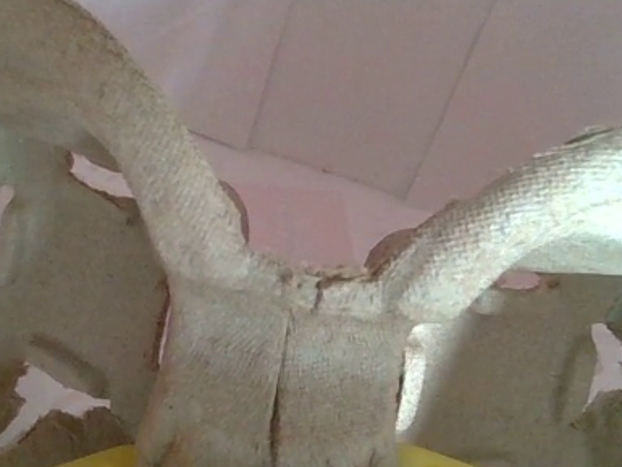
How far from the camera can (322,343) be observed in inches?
2.67

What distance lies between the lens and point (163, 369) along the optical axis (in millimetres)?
69

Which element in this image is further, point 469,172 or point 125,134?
point 469,172

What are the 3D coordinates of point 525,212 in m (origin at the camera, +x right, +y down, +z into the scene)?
(0.021, -0.002, 0.066)

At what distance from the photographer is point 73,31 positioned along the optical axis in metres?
0.064

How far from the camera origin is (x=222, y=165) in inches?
9.33

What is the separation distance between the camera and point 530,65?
0.778 feet

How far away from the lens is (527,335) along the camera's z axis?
0.117 metres

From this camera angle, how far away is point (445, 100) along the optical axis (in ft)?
0.788

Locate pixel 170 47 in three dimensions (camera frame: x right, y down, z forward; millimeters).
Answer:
(-52, -69, 231)

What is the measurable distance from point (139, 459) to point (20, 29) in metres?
0.049

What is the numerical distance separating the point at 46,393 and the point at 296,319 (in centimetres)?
6.6

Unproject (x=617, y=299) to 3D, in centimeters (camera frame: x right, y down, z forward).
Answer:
(5.5, 1.2, 11.8)

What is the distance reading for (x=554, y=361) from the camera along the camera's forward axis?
119 mm

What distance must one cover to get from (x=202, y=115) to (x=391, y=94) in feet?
0.232

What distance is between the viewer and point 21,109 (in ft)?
0.230

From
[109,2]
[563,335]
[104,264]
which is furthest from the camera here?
[109,2]

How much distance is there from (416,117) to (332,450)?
0.620ft

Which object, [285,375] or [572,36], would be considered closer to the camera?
[285,375]

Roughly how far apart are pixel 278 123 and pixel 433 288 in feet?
0.599

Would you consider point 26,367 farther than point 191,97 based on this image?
No

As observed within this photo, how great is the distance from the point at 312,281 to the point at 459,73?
0.191 meters

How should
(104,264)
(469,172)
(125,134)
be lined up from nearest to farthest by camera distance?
(125,134) < (104,264) < (469,172)
